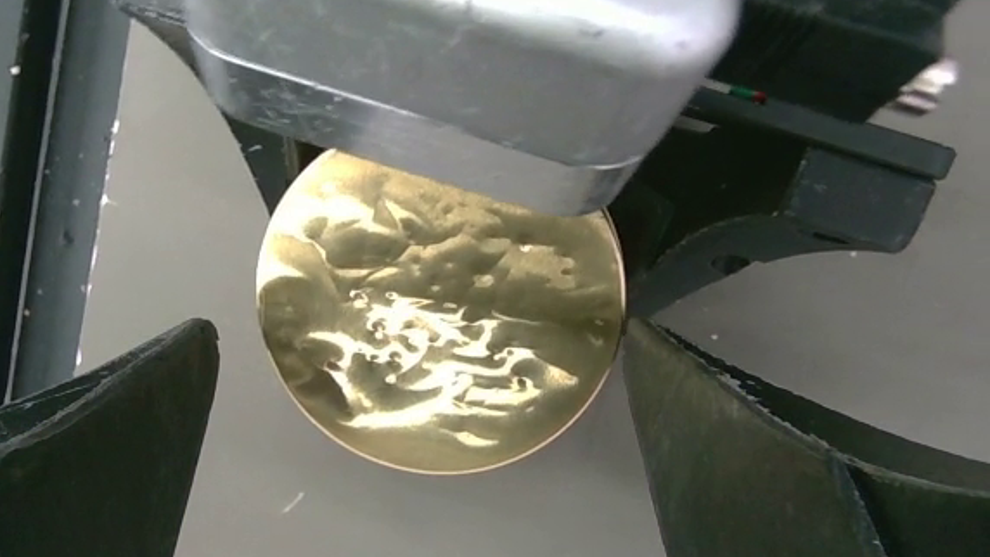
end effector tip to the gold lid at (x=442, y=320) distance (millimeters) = 7
